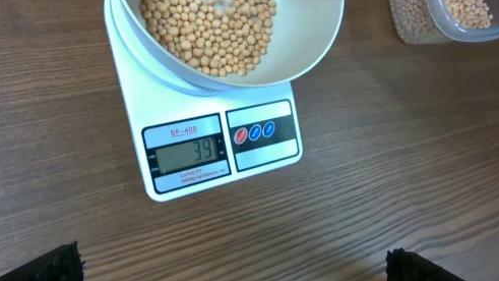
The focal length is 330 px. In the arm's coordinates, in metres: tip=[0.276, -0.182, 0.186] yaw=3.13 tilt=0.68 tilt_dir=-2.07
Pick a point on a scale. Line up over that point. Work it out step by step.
Scale: pixel (271, 158)
Spot straight below the gripper: (157, 216)
Gap right in the image ≈ 0.099 m
Gap up in the image ≈ 0.053 m
Image right, in the arm's axes = (cos(yaw), sin(yaw)) = (cos(3.13), sin(3.13)) = (-1.000, 0.012)
Image up, in the arm's axes = (-sin(yaw), cos(yaw)) = (-0.012, -1.000)
Move = gap right * image right + gap up * image up = 0.099 * (-1.000, 0.012) + 0.053 * (-0.012, -1.000) = (-0.100, -0.052) m
Goal = tip + move = (0.276, -0.182) + (-0.100, -0.052) = (0.176, -0.234) m
Length of the move = sqrt((-0.100)^2 + (-0.052)^2) = 0.113 m
Lined up to begin with (within 0.02 m)? 0.113 >= 0.02, so no
